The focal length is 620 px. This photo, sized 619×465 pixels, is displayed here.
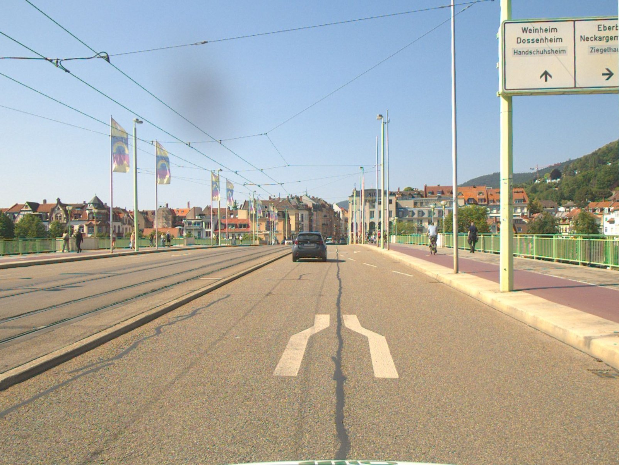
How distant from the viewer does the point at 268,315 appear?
11.5m

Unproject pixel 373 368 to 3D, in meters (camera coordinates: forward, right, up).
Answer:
(7.06, 0.73, -1.46)

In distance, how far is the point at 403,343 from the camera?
8728 millimetres

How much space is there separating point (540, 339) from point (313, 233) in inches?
895

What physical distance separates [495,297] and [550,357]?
523 cm

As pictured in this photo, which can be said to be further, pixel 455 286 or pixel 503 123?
pixel 455 286

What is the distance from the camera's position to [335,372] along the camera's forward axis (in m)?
6.93

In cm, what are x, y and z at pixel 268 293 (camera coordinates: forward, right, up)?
(1551, -101, -144)

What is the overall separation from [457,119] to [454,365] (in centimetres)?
1432

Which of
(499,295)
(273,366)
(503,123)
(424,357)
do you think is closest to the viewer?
(273,366)

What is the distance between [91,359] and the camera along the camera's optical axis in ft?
24.2

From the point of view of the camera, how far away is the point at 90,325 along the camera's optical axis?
9713 millimetres

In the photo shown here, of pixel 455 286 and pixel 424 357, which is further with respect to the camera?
pixel 455 286

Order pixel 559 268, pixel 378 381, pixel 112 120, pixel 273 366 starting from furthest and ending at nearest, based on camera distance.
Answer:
1. pixel 112 120
2. pixel 559 268
3. pixel 273 366
4. pixel 378 381

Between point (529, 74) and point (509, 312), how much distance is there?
5290 mm

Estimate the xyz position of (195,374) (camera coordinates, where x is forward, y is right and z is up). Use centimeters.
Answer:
(683, -124, -148)

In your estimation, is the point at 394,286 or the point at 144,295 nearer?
the point at 144,295

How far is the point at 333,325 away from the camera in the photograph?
34.3ft

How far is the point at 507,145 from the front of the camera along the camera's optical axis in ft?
46.6

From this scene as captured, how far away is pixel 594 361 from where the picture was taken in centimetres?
754

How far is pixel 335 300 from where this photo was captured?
14057 mm

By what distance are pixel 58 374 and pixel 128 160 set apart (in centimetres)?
4309

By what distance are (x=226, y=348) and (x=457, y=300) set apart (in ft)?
24.1
